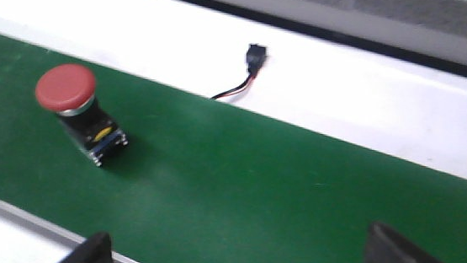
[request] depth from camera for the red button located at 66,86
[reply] About 26.2 cm.
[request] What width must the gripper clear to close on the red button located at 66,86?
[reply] Close to 3.6 cm.
